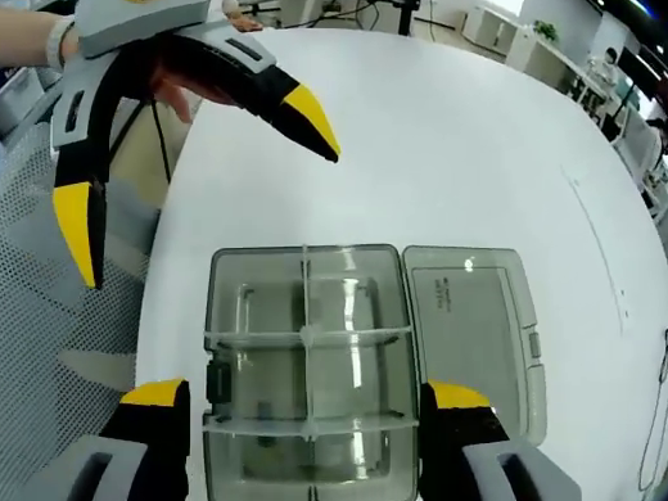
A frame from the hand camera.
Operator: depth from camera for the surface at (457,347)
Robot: 15.9 cm
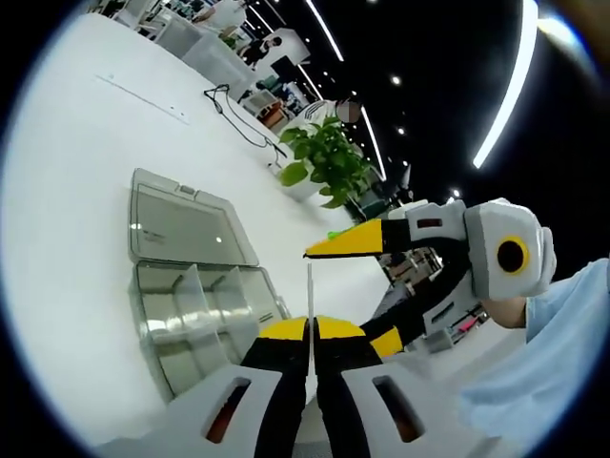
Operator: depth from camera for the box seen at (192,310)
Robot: 14.6 cm
